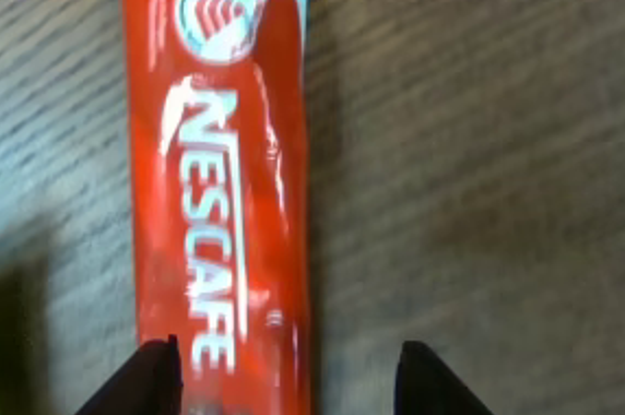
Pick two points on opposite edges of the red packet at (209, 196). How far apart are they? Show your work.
Real size ~ 2.8 cm
Endpoints: (134, 196), (304, 196)
Size in the image = 304 - 134 = 170 px
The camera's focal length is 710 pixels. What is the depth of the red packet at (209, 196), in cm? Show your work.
Depth = focal length * real size / size in the image = 710 * 2.8 / 170 = 11.7 cm
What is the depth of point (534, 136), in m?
0.110
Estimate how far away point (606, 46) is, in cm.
10.6
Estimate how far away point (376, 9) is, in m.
0.113
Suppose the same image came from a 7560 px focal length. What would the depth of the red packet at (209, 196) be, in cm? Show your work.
Depth = focal length * real size / size in the image = 7560 * 2.8 / 170 = 124.5 cm
